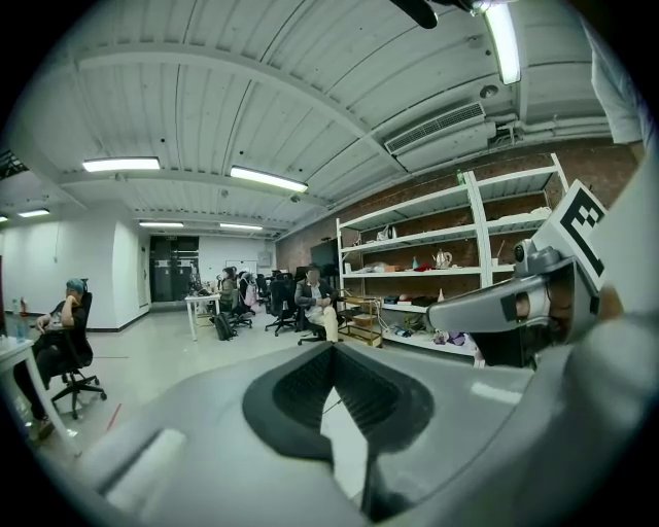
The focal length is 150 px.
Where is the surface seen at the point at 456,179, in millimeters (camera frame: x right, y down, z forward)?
(1749, -1203, 1674)

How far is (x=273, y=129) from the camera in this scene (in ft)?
4.882

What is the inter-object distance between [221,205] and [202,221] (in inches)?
49.50

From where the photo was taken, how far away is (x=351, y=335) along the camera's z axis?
7.244 feet

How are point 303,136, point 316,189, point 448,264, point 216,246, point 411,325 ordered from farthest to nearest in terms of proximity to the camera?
point 216,246
point 316,189
point 411,325
point 303,136
point 448,264

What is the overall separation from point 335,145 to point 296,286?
2.106 metres

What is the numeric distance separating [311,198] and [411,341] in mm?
3314

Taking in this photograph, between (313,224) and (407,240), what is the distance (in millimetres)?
3034

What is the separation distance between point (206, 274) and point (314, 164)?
4.553 m

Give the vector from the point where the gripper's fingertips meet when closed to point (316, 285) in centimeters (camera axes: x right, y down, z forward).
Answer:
(-20.9, 21.9, 192.8)

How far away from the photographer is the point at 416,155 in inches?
65.76

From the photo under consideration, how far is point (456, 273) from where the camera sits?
51.41 inches

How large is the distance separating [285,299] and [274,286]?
0.310 meters

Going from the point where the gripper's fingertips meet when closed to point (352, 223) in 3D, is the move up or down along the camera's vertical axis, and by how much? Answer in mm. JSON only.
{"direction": "up", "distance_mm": 710}

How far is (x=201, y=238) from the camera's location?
4081mm

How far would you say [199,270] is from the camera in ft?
13.189

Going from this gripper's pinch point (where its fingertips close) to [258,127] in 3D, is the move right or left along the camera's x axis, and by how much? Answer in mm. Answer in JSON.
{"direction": "left", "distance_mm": 887}

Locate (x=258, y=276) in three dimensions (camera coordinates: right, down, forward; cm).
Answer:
(-251.7, 38.9, 508.6)

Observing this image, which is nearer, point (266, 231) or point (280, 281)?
point (280, 281)

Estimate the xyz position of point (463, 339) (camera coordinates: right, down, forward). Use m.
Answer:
(1.388, 0.781, 1.255)

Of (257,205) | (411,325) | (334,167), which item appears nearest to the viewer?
(411,325)

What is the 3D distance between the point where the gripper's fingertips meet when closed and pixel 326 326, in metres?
1.687

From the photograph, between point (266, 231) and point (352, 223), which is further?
point (266, 231)

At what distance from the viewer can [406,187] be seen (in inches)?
89.31

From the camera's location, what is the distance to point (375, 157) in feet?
7.080

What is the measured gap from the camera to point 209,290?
2.378 m
